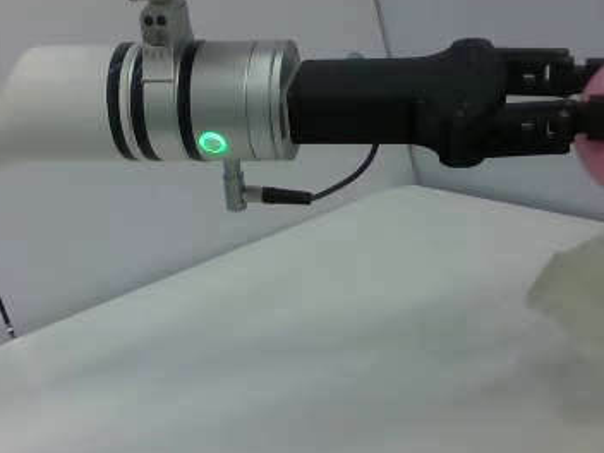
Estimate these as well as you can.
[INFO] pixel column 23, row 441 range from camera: 25.8 inches
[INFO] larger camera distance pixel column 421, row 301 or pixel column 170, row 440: pixel column 421, row 301
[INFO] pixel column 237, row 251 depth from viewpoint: 37.1 inches
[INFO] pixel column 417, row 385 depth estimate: 23.2 inches
